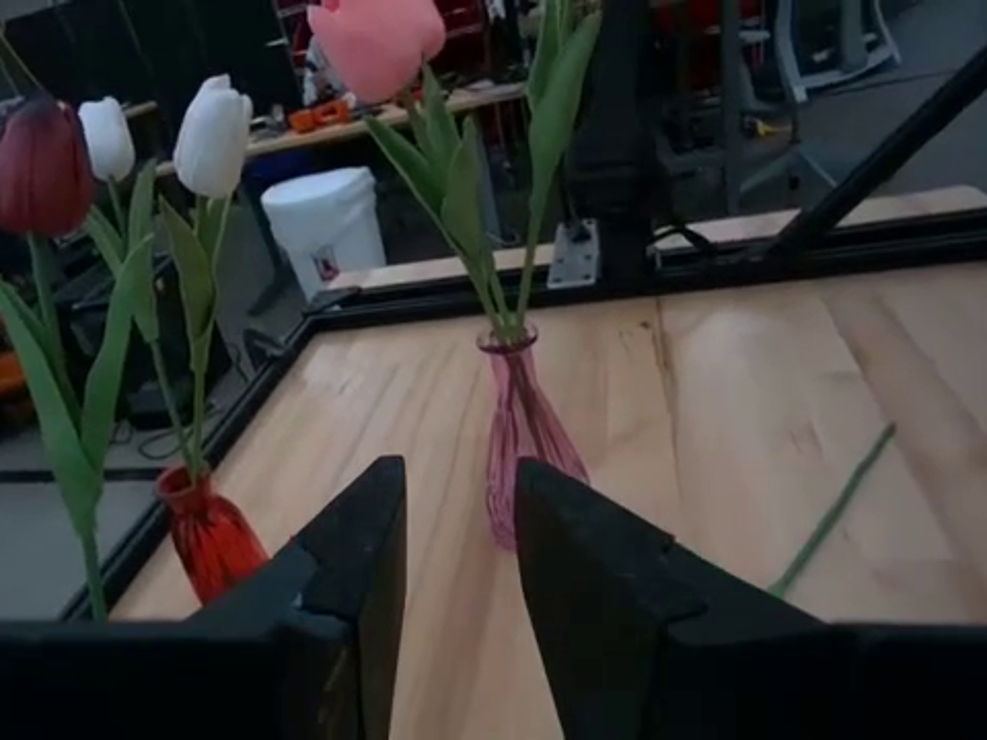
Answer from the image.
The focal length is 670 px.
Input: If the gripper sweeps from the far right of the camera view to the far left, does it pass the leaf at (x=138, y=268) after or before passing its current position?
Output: after
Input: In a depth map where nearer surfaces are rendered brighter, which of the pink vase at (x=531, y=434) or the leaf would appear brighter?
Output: the leaf
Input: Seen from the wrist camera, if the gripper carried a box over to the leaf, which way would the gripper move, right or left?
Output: left
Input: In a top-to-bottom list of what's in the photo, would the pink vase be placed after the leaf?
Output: yes
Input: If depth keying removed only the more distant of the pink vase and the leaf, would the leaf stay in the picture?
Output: yes
